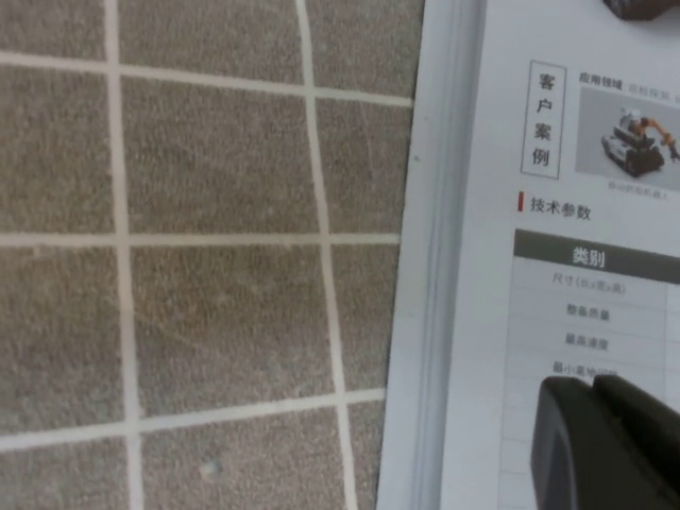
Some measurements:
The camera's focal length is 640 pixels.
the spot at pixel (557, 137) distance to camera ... 7.2 inches
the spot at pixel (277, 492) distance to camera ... 5.7 inches
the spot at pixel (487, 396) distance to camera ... 6.5 inches
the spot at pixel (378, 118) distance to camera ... 7.2 inches
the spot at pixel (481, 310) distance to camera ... 6.7 inches
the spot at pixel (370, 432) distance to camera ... 6.2 inches
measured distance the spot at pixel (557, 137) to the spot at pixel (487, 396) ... 3.0 inches
